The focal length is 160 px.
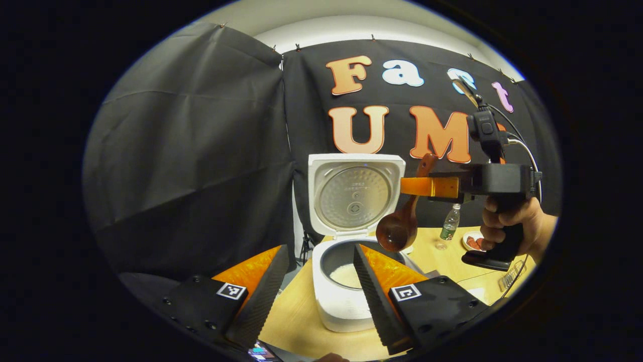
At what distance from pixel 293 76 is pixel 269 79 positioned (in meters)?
0.19

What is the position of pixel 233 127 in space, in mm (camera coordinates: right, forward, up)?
(-382, 585, 272)

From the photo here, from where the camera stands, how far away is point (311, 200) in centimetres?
36.7

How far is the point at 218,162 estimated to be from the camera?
53.6 centimetres

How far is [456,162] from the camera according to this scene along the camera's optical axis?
1.918ft

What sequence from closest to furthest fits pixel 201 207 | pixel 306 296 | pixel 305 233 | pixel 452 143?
pixel 306 296 → pixel 201 207 → pixel 452 143 → pixel 305 233

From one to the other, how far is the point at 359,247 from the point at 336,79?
1.00 m

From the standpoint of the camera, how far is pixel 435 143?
2.058ft

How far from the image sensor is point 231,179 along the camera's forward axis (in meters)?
0.61

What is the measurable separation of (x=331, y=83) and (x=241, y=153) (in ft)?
2.26

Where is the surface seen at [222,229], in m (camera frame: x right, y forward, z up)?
(-0.416, 0.558, -0.222)

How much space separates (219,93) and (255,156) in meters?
0.40

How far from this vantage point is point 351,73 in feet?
2.37

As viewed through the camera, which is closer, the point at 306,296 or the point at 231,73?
the point at 306,296

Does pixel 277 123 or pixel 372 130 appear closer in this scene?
pixel 372 130

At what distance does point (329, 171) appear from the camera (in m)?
0.35

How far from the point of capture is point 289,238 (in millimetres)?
1061

